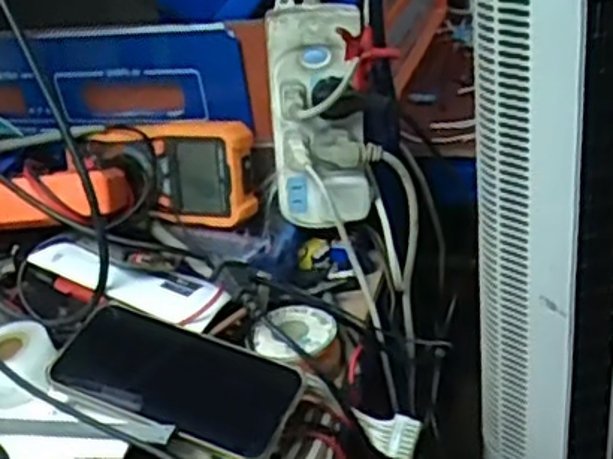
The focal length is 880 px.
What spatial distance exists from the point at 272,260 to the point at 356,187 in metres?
0.090

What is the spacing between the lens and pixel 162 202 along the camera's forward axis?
737 millimetres

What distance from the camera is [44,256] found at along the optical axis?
63.3cm

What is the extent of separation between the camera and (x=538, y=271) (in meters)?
0.700

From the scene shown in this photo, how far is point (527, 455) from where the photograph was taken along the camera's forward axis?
831 millimetres

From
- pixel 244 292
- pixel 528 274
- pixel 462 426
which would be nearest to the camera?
pixel 244 292

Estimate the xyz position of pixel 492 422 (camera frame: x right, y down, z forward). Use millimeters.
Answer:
(178, 184, 837)

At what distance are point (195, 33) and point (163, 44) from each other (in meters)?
0.031

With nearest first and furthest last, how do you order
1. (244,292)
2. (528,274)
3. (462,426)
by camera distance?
(244,292) < (528,274) < (462,426)

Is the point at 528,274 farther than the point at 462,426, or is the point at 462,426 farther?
the point at 462,426

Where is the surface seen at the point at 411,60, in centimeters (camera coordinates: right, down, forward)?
(13.9, -22.2, 116.7)

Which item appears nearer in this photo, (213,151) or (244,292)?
(244,292)

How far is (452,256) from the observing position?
1064 millimetres

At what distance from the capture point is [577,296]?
696 mm

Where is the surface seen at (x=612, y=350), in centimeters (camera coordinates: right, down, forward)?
(25.3, 10.0, 72.6)

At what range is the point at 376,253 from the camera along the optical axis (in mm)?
768

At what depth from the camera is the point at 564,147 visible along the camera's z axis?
62.8 cm

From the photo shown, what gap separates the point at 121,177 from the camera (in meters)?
0.699

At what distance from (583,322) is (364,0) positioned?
0.309m

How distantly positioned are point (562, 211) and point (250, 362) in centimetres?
26.3

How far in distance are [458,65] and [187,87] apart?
1.369 ft

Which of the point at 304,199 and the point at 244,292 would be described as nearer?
the point at 244,292

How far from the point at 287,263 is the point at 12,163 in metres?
0.247
